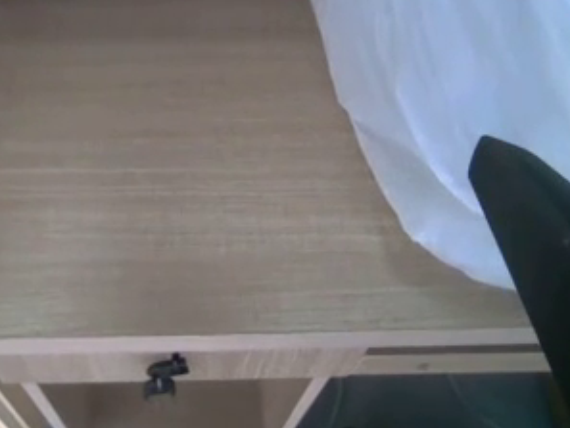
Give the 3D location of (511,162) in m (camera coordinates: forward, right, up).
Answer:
(0.125, 0.040, 0.010)

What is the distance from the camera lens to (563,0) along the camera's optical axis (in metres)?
0.35

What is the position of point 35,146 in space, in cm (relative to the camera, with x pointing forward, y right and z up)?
(43.5, -18.2, 4.8)

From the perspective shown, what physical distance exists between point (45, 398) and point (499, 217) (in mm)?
547

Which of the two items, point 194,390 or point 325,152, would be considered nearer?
point 325,152

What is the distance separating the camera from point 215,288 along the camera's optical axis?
40.3 centimetres

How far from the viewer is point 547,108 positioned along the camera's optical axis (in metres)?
0.37

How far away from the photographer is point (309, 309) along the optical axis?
0.41 m

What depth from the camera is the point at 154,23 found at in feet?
1.71

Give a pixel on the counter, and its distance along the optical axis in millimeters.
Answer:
[169,198], 432 millimeters

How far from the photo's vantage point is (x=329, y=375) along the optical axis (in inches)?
20.93

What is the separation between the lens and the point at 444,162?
0.41 m

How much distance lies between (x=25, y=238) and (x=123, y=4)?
23.9 cm

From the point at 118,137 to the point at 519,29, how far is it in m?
0.26

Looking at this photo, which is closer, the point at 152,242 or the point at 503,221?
the point at 503,221

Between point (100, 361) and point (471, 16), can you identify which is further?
point (100, 361)

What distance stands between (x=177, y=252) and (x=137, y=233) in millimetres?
30

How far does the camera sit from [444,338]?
42.7cm
